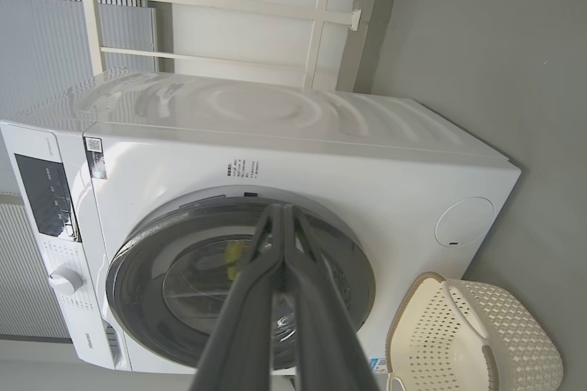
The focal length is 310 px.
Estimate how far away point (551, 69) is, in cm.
44.6
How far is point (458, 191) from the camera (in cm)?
47.0
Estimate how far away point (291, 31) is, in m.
1.080
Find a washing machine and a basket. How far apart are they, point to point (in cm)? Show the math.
Washing machine: at (158, 156), depth ≈ 42.1 cm
Basket: at (480, 332), depth ≈ 39.4 cm
Gap in the image plane ≈ 48.9 cm
Depth gap = 42.1 − 39.4 = 2.7 cm
Total distance = √(gap in the image plane² + depth gap²) = √(48.9² + 2.7²) = 49.0 cm
